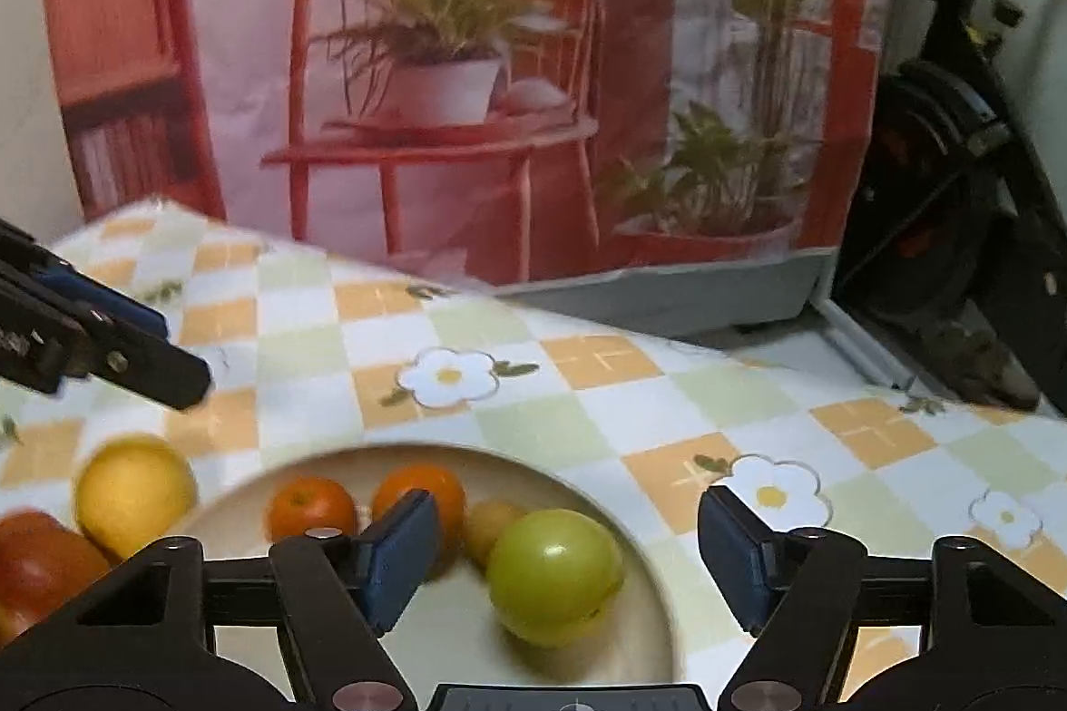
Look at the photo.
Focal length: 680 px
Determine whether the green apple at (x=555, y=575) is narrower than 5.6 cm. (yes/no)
Yes.
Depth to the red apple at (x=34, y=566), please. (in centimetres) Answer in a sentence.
The camera is separated from the red apple at (x=34, y=566) by 17 cm.
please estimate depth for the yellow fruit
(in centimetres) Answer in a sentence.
Relative to the camera, the yellow fruit sits at a depth of 22 cm.
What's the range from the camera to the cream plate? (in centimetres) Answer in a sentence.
From where the picture was taken, the cream plate is about 21 cm away.
